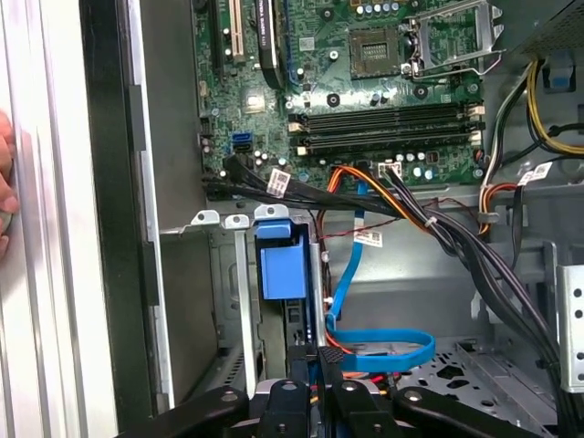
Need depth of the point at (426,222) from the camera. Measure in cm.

Close to 25.7 cm.

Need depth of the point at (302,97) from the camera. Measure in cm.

Close to 31.9 cm.

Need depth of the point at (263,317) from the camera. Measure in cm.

Close to 19.0 cm.

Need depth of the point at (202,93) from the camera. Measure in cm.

Close to 32.2 cm.

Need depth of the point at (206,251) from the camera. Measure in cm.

Close to 33.4 cm.

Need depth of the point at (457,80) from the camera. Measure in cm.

Close to 30.0 cm.

